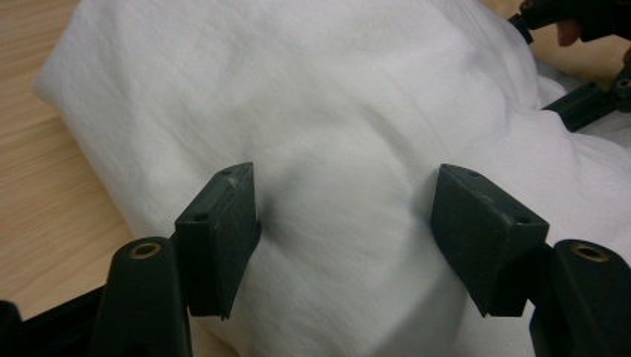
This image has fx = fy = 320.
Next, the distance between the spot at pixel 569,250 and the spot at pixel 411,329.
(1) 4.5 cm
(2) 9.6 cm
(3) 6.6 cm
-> (1) 4.5 cm
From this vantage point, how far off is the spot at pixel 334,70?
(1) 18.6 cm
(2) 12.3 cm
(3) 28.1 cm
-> (2) 12.3 cm
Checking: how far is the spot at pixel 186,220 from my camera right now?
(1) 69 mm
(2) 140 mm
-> (1) 69 mm
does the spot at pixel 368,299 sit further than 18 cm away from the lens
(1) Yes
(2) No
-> (2) No
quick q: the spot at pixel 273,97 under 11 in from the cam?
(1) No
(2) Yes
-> (2) Yes
